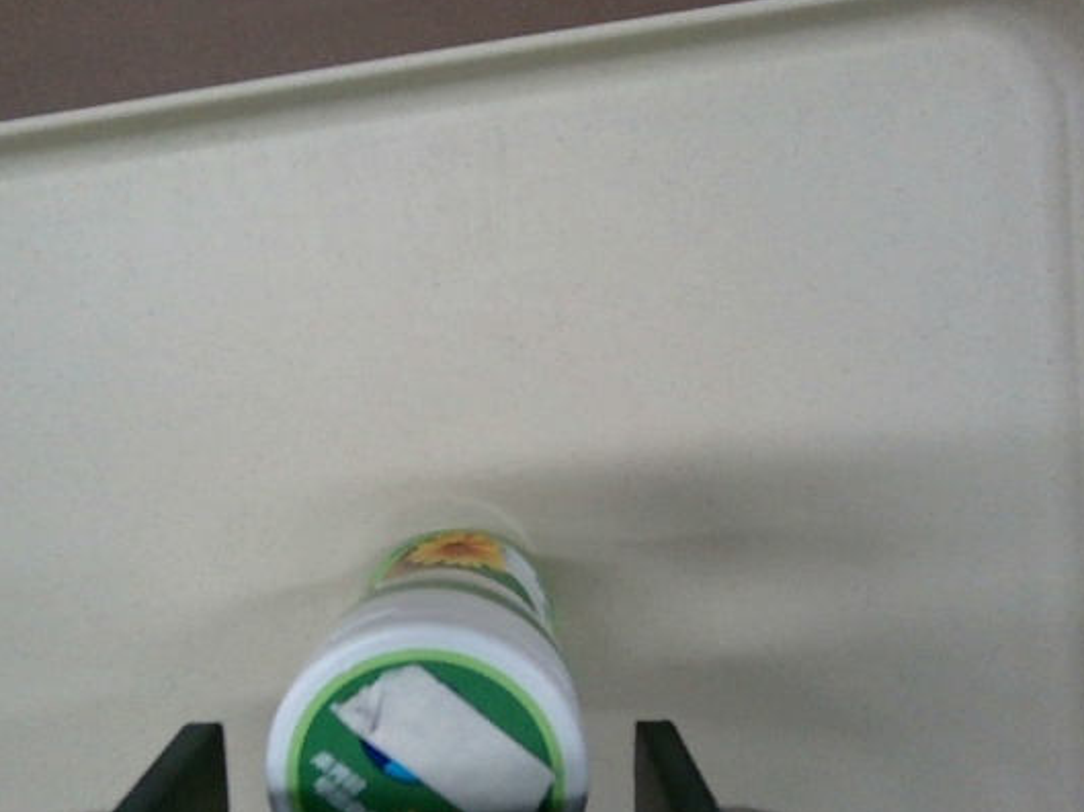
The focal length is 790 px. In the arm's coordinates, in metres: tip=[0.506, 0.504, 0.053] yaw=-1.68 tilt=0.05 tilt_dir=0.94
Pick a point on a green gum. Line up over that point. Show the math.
Green gum: pixel (427, 784)
Where the gripper would land: (433, 735)
Offset right in the picture: about 0.002 m
Offset up in the picture: about 0.002 m
Picture right, in the arm's axes = (cos(yaw), sin(yaw)) = (cos(-1.68), sin(-1.68)) = (-0.109, -0.994)
Picture up, in the arm's axes = (-sin(yaw), cos(yaw)) = (0.994, -0.109)
Move = offset right * picture right + offset up * picture up = 0.002 * (-0.109, -0.994) + 0.002 * (0.994, -0.109) = (0.002, -0.002) m
New position = tip + move = (0.506, 0.504) + (0.002, -0.002) = (0.508, 0.502) m
Length of the move = sqrt(0.002^2 + (-0.002)^2) = 0.003 m
Lined up before moving (within 0.02 m)? 0.003 < 0.02, so yes
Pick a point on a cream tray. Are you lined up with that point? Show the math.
Cream tray: pixel (435, 279)
Where the gripper would land: (433, 735)
Offset right in the picture: about -0.003 m
Offset up in the picture: about 0.095 m
Picture right, in the arm's axes = (cos(yaw), sin(yaw)) = (cos(-1.68), sin(-1.68)) = (-0.109, -0.994)
Picture up, in the arm's axes = (-sin(yaw), cos(yaw)) = (0.994, -0.109)
Move = offset right * picture right + offset up * picture up = -0.003 * (-0.109, -0.994) + 0.095 * (0.994, -0.109) = (0.095, -0.007) m
New position = tip + move = (0.506, 0.504) + (0.095, -0.007) = (0.601, 0.497) m
Length of the move = sqrt(0.095^2 + (-0.007)^2) = 0.095 m
Lined up (within 0.02 m)? 0.095 >= 0.02, so no
